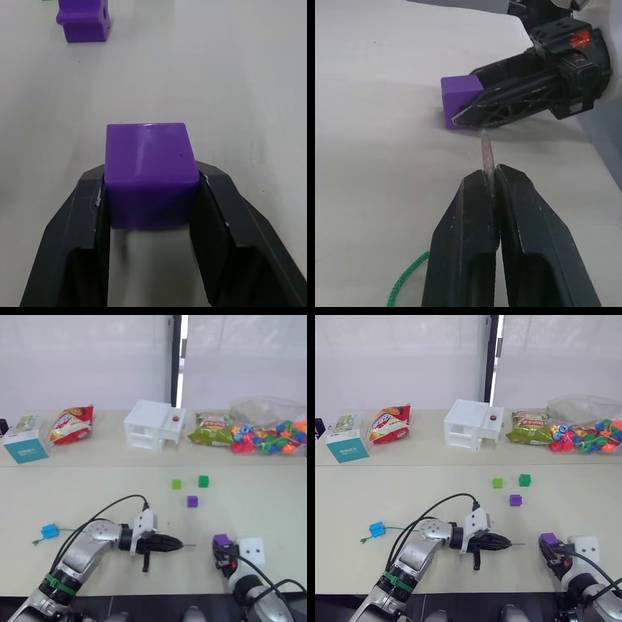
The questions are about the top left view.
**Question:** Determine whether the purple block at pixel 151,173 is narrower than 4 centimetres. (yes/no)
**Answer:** Yes.

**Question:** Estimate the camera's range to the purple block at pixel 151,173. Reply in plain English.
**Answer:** Depth: 7.8 centimetres.

